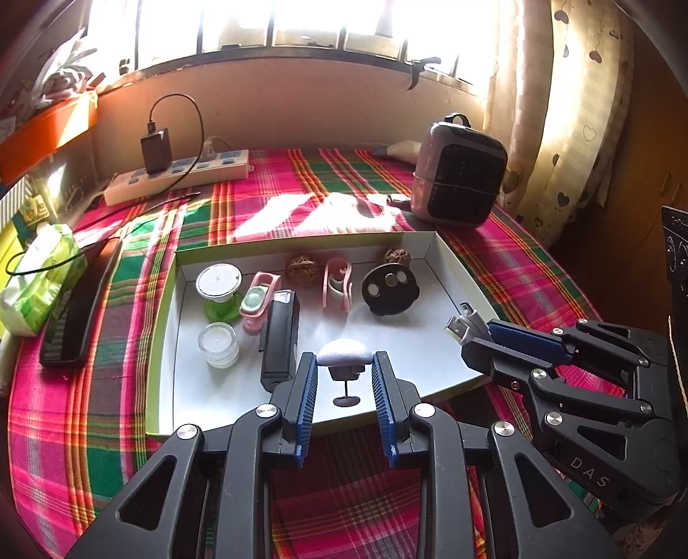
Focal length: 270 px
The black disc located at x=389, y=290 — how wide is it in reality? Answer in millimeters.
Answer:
46 mm
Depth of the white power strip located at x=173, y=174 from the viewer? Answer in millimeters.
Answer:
305 mm
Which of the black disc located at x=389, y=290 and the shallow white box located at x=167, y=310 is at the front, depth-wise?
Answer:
The shallow white box
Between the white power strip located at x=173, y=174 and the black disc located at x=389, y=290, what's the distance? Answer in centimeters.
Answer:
34.9 cm
